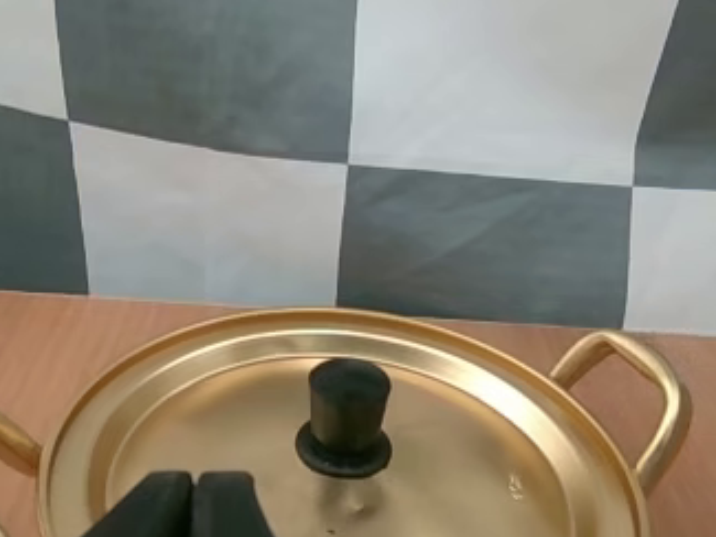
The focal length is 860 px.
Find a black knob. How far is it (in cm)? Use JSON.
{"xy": [346, 445], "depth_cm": 24.5}
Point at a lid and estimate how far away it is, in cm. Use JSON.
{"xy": [443, 496], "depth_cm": 24.4}
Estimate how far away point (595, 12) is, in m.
0.423
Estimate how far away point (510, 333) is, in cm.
45.7
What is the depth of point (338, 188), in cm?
45.4
